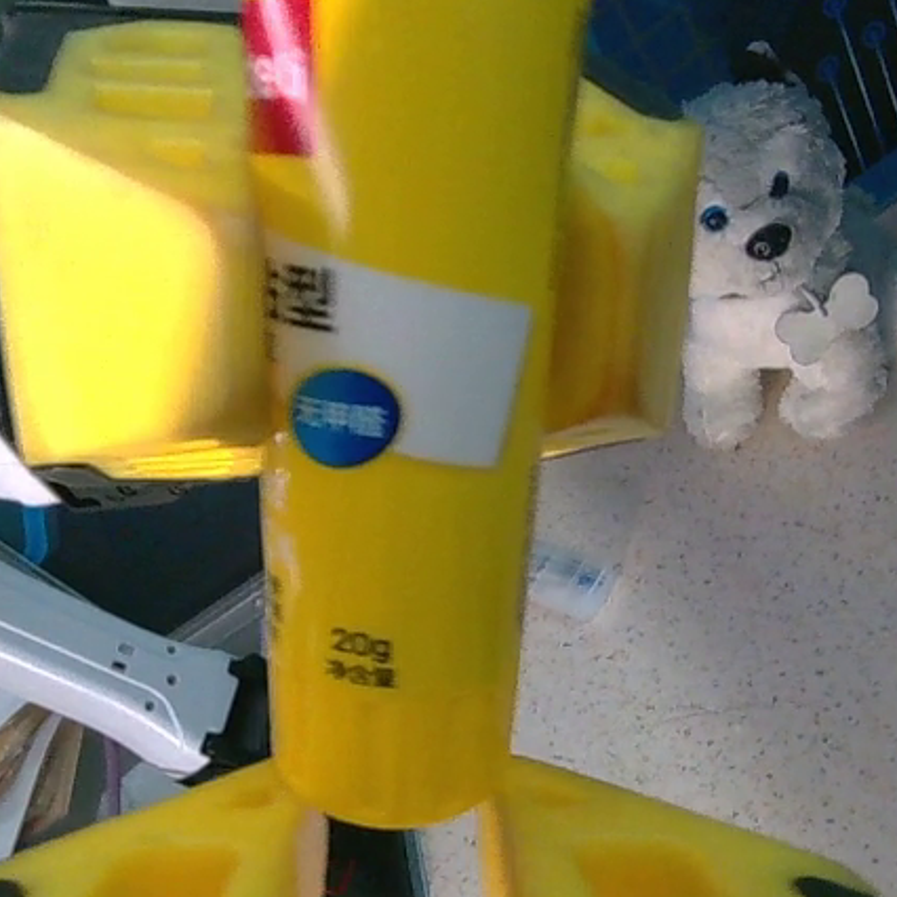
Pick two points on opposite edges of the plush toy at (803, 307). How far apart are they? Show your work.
Physical span: about 20.5 cm
Endpoints: (803, 87), (803, 434)
Apparent span = 434 - 87 = 347 px
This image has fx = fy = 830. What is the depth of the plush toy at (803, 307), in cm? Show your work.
Distance = focal length * physical span / apparent span = 830 * 20.5 / 347 = 49.0 cm
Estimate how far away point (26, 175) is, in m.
0.07
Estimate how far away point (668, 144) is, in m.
0.08
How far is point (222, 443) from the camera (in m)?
0.06
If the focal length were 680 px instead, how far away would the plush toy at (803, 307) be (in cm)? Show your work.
Distance = focal length * physical span / apparent span = 680 * 20.5 / 347 = 40.2 cm
